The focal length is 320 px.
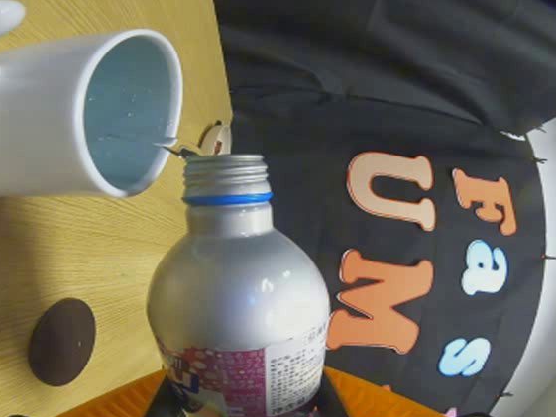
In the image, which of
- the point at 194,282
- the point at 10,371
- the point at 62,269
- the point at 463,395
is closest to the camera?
the point at 194,282

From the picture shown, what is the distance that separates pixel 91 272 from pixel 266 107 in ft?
2.370

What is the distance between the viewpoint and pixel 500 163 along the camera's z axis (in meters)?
0.861

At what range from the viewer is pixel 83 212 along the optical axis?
9.97 inches

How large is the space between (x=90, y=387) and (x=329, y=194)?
709 millimetres

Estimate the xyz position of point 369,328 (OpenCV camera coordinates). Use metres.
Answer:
(0.242, 0.340, 0.737)

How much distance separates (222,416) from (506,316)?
1.042 meters

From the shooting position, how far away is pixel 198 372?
3.62 inches

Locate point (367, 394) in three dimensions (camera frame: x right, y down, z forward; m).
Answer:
(0.039, 0.084, 0.104)

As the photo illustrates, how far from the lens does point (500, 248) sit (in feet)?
2.621

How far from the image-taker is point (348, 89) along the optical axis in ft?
2.767

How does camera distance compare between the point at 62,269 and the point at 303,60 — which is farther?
the point at 303,60

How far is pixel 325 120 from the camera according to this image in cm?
86.2

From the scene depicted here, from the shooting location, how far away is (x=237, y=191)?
10.0 cm

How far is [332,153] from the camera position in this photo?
0.843 m

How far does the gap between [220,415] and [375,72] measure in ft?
3.138

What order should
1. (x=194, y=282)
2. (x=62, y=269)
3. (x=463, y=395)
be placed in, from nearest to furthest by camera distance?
(x=194, y=282), (x=62, y=269), (x=463, y=395)

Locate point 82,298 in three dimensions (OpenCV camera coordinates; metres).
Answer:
(-0.189, 0.096, 0.256)

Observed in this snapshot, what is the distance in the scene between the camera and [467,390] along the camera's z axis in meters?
0.700

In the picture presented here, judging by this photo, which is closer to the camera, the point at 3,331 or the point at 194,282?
the point at 194,282

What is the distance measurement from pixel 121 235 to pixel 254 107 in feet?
2.102

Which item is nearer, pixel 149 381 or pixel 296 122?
pixel 149 381

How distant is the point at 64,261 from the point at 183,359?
0.663ft
